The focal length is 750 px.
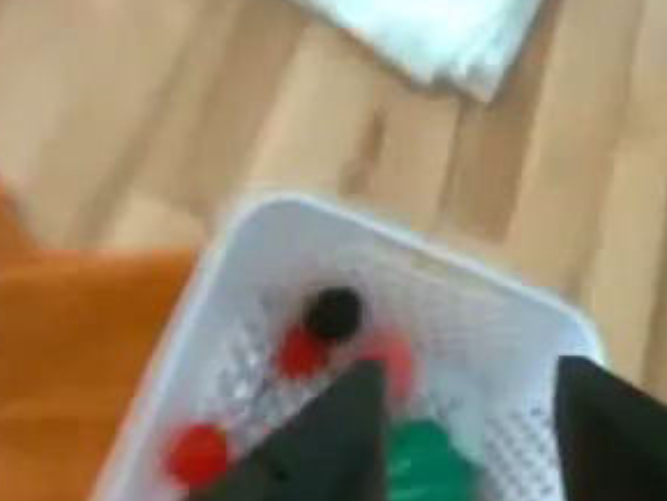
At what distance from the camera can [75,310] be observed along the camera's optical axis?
314 mm

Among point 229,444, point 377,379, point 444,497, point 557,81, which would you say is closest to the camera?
point 377,379

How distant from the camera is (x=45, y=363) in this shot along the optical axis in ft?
1.015

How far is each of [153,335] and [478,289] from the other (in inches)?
5.44

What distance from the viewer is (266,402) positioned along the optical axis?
323 mm

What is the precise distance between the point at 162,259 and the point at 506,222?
0.175 metres

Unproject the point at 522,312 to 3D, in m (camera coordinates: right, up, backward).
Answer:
(0.074, -0.024, -0.285)

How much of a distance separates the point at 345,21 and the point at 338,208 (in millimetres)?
171

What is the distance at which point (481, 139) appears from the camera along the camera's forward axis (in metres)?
0.402

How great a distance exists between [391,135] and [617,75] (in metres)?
0.155

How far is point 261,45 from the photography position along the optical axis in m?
0.394

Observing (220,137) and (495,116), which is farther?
(495,116)

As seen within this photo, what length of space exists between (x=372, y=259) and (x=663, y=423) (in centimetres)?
20.8

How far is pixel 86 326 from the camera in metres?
0.315

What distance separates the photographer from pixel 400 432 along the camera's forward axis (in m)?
0.303

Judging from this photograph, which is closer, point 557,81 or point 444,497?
point 444,497

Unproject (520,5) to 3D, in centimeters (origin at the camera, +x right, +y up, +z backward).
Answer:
(10.9, 14.2, -42.6)

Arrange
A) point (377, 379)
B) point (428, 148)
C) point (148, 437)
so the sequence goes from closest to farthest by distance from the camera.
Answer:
point (377, 379), point (148, 437), point (428, 148)

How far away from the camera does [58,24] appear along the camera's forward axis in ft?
1.230

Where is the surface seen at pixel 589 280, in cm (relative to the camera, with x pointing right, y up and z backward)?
(13.7, -1.6, -38.6)

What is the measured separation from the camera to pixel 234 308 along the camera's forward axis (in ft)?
0.974

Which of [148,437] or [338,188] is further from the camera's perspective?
[338,188]

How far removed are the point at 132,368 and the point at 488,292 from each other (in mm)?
149
